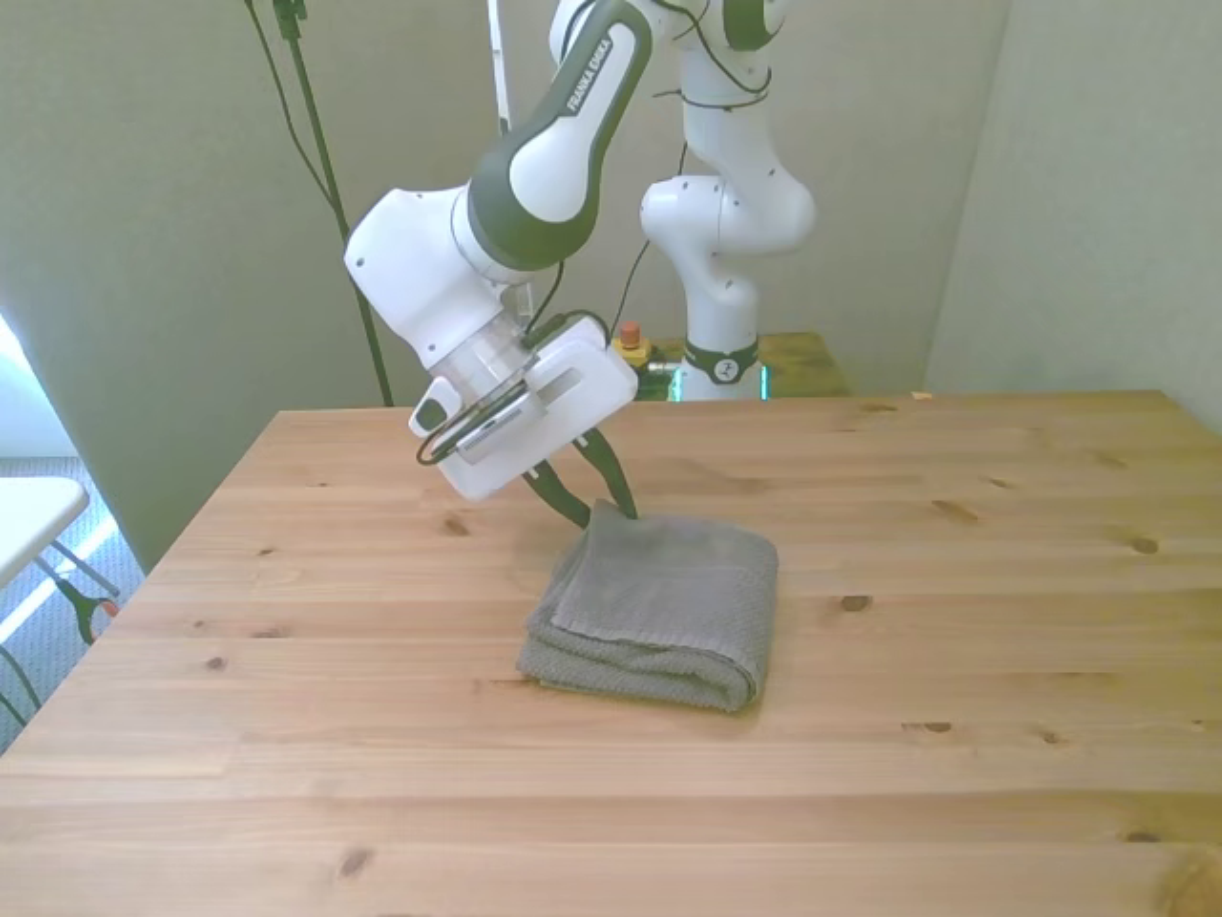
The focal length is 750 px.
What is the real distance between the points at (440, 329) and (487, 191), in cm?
12.0
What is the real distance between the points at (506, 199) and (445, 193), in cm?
11.7
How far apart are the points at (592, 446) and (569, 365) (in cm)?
7.8
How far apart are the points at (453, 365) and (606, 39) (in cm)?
29.1
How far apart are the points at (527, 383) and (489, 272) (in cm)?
9.8
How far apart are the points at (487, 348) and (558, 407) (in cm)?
8.0
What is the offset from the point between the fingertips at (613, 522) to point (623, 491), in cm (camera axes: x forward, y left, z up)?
-2.7, -0.9, 3.0
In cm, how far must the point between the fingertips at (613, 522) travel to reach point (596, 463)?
7.0
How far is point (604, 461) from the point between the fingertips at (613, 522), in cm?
7.1
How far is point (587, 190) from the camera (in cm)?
57.2
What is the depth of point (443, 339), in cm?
61.4
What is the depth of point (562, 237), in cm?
56.6
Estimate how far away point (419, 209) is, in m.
0.613
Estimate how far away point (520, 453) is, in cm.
67.7
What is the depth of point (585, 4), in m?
0.629
